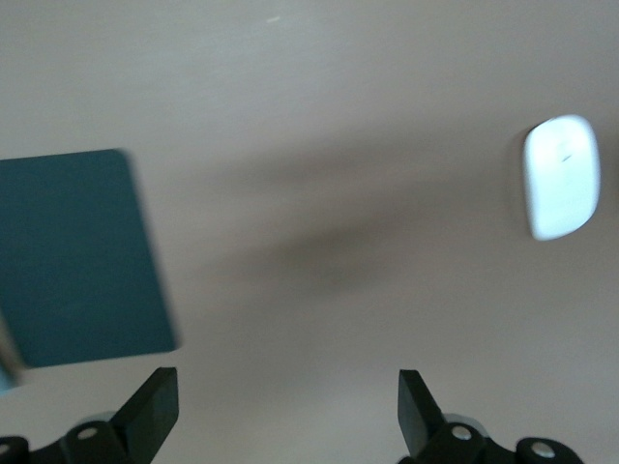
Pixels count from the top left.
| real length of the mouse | 0.11 meters |
